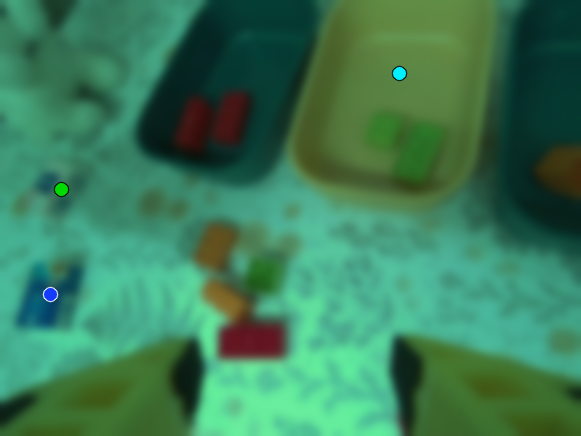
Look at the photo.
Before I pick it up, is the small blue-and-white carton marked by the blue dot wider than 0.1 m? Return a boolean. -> False
